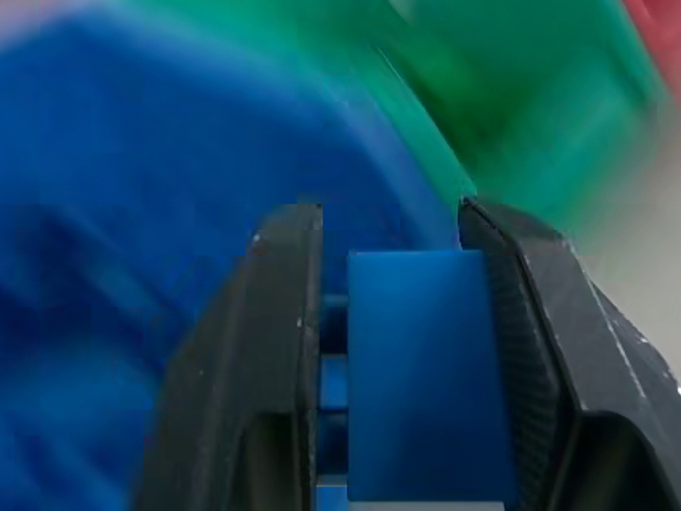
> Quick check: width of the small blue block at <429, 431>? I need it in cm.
1.7
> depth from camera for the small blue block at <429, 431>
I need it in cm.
7.0
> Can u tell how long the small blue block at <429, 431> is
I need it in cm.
2.9
